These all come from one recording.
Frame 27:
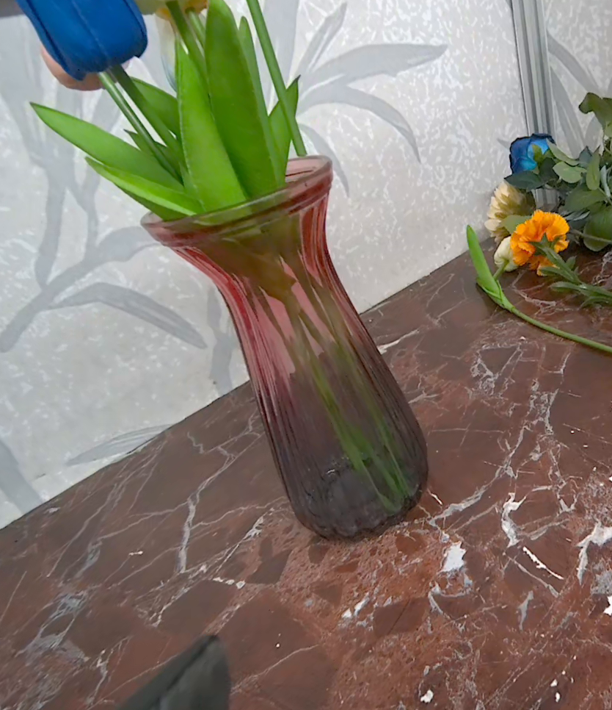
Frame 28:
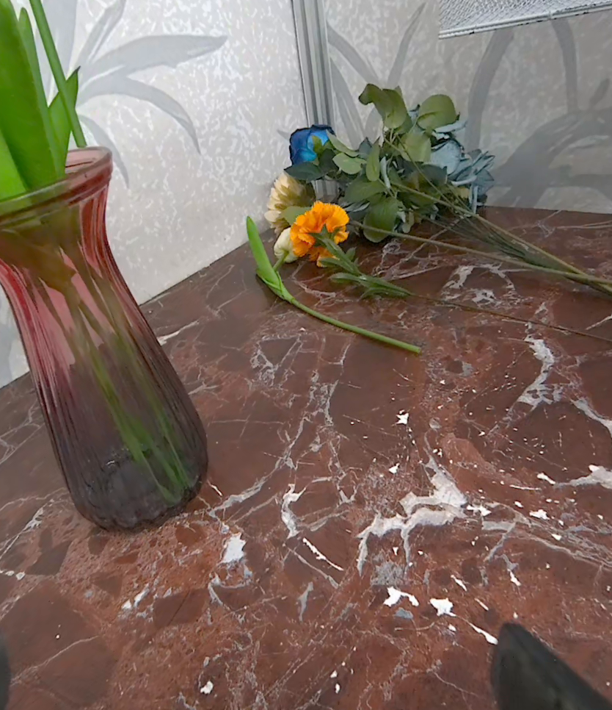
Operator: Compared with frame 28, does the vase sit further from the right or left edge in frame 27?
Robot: Left.
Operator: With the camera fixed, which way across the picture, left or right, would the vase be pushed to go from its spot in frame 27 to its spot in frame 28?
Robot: Left.
